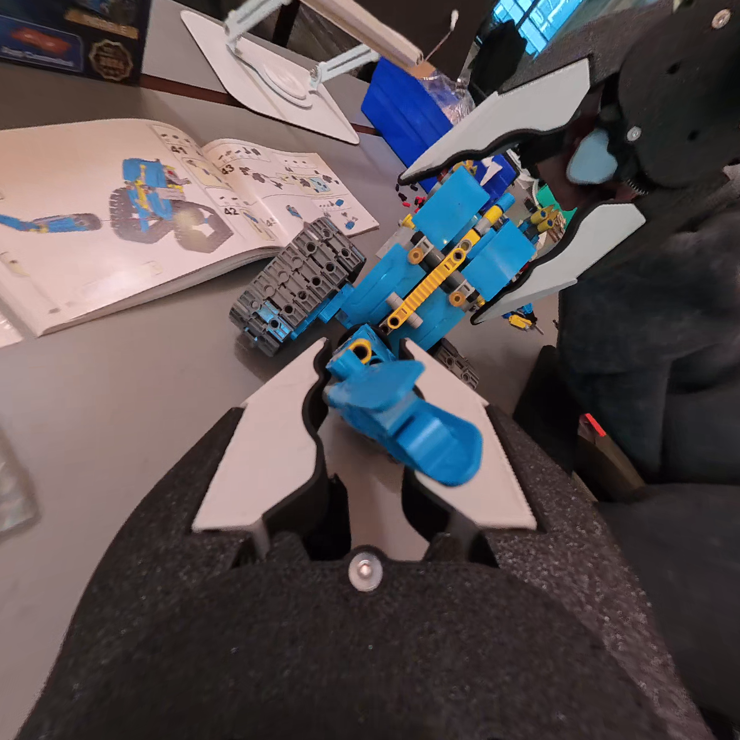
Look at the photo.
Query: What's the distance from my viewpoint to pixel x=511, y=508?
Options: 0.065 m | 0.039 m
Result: 0.065 m
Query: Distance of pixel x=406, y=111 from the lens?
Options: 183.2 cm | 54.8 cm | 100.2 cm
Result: 54.8 cm
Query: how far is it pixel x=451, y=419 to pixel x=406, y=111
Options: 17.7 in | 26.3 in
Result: 26.3 in
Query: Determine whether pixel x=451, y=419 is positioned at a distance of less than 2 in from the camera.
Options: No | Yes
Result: No
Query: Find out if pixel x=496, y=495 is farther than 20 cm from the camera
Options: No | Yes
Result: No
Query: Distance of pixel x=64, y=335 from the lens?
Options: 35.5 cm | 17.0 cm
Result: 17.0 cm
